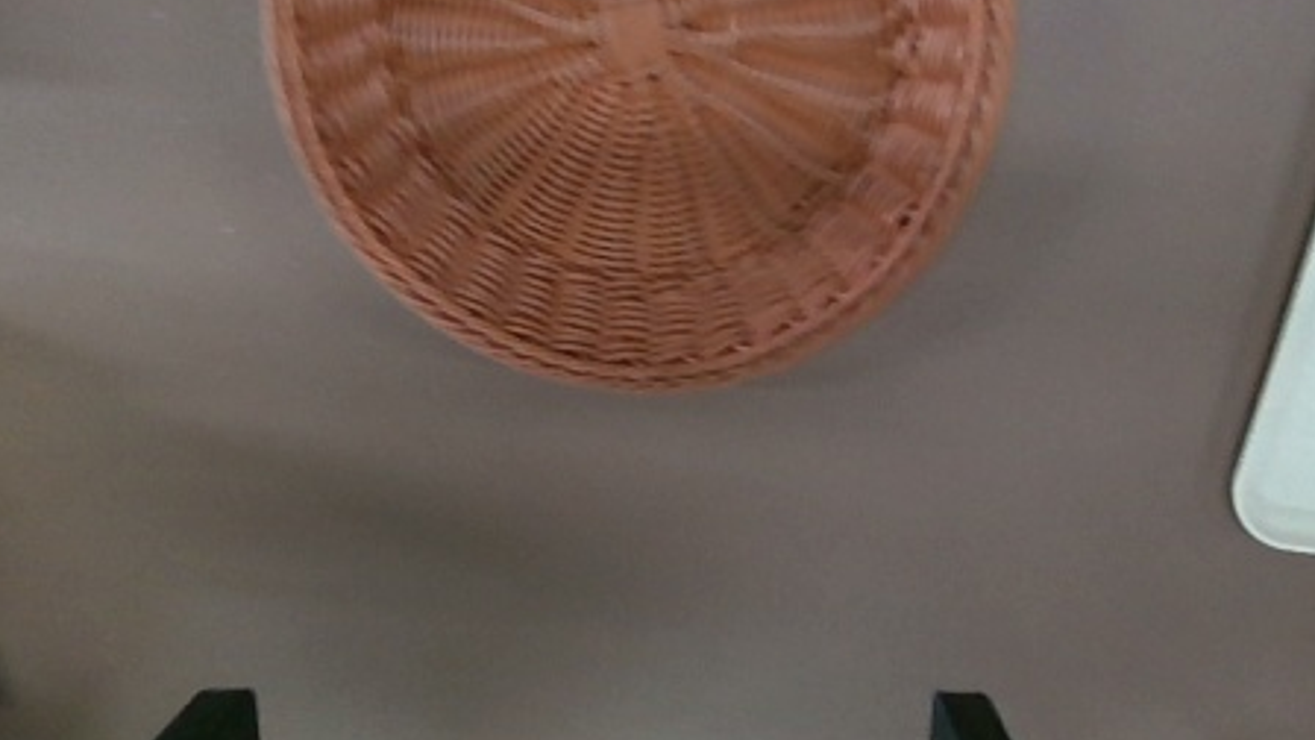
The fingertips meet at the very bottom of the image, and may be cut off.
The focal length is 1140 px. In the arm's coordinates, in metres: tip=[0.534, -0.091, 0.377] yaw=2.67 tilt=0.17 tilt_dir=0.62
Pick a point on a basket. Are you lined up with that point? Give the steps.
Basket: at (638, 7)
Going straight down, the gripper lands at: (722, 203)
Offset right in the picture ≈ -0.036 m
Offset up in the picture ≈ 0.085 m
Picture right, in the arm's axes = (cos(yaw), sin(yaw)) = (cos(2.67), sin(2.67)) = (-0.891, 0.454)
Picture up, in the arm's axes = (-sin(yaw), cos(yaw)) = (-0.454, -0.891)
Move = offset right * picture right + offset up * picture up = -0.036 * (-0.891, 0.454) + 0.085 * (-0.454, -0.891) = (-0.007, -0.092) m
Target = tip + move = (0.534, -0.091) + (-0.007, -0.092) = (0.527, -0.183) m
Length of the move = sqrt((-0.007)^2 + (-0.092)^2) = 0.092 m
Lined up (within 0.02 m)? 0.092 >= 0.02, so no
